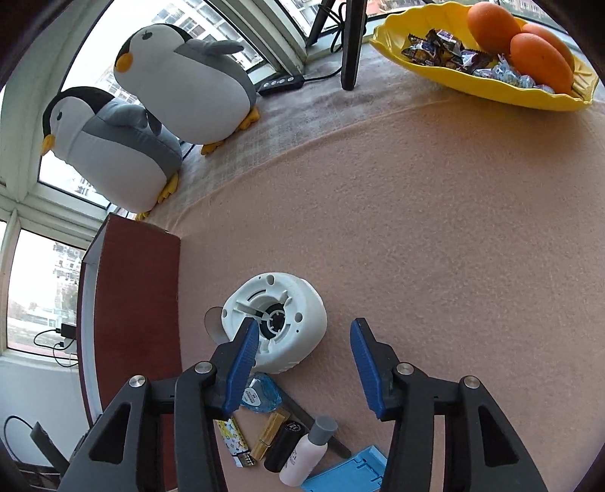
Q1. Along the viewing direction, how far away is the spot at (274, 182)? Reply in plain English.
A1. The spot at (274, 182) sits 8.3 in from the camera.

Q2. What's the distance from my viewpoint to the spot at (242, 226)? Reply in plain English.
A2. The spot at (242, 226) has a depth from the camera of 8.5 in.

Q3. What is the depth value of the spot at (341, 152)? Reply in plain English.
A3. The camera's distance to the spot at (341, 152) comes out to 7.2 in.

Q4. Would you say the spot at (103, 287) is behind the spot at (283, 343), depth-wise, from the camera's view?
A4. yep

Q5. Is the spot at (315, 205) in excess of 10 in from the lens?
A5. nope

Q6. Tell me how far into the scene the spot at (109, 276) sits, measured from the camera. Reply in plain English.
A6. The z-distance from the camera to the spot at (109, 276) is 6.7 in.

